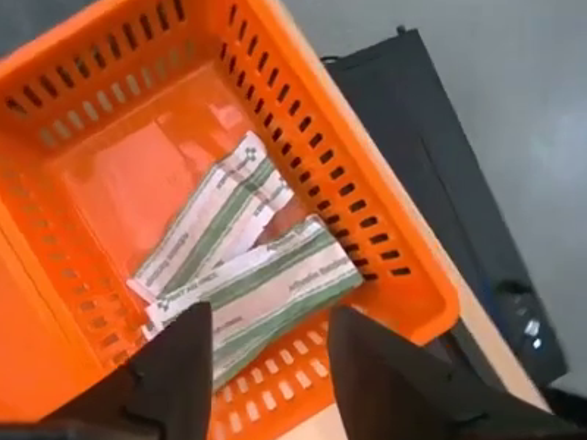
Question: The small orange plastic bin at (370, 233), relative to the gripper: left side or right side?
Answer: right

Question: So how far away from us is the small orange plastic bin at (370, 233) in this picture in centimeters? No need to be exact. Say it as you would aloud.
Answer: eighteen centimetres

